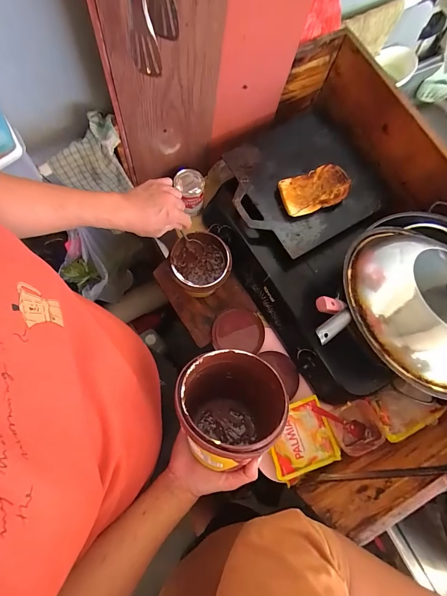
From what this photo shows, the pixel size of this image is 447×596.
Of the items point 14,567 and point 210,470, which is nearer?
point 14,567

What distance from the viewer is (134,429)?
0.350m

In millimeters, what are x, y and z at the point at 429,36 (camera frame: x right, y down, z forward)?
(614, -782, 977)

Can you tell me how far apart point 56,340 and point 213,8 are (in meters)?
0.583

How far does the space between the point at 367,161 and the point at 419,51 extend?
1.852 feet

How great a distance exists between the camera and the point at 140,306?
1280 millimetres

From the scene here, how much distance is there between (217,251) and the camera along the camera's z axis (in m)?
0.692

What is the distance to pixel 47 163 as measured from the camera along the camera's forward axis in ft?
2.041

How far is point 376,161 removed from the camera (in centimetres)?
77.9

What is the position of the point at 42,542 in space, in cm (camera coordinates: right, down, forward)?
(-12.7, 17.1, 20.7)

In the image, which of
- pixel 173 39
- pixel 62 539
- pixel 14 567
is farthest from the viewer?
pixel 173 39

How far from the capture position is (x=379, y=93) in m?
0.689

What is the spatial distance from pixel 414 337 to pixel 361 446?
0.291 m

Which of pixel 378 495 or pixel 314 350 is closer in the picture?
pixel 378 495

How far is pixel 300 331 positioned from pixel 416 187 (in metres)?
0.413

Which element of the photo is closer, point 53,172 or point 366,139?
point 53,172

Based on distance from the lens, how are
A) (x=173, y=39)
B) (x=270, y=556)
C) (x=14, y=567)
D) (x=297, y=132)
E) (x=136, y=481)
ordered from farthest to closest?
1. (x=297, y=132)
2. (x=173, y=39)
3. (x=136, y=481)
4. (x=270, y=556)
5. (x=14, y=567)

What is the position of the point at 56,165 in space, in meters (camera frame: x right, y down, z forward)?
(-0.343, -0.272, 0.629)

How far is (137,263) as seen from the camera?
1.286 m

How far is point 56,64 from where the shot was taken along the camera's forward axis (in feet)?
1.799

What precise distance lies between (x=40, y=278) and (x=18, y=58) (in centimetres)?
51.8

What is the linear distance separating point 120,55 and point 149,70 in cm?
7.9

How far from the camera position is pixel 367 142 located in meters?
0.781
